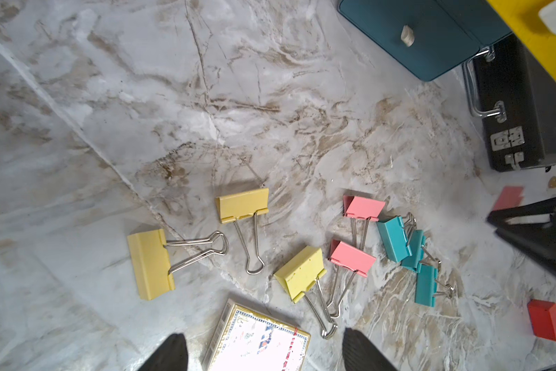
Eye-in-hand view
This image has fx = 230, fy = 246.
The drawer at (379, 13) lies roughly thirty-eight centimetres from the fingertips.
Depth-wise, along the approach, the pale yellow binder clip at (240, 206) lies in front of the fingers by fourteen centimetres.
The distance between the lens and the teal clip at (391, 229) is twenty-nine centimetres.
